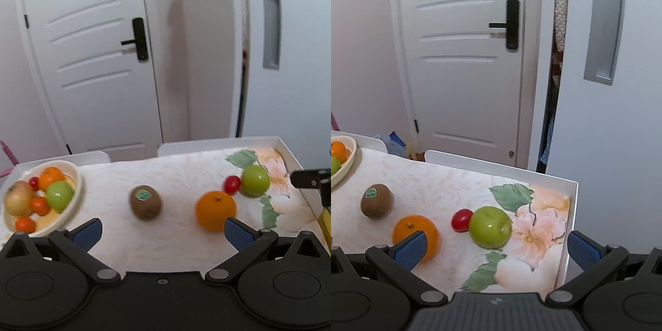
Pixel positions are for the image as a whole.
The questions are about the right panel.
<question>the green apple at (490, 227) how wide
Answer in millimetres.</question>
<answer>54mm</answer>
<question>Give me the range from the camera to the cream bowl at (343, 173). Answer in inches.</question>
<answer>14in</answer>
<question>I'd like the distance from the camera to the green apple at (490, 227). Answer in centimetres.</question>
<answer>26cm</answer>
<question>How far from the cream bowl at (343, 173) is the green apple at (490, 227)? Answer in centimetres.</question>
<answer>32cm</answer>
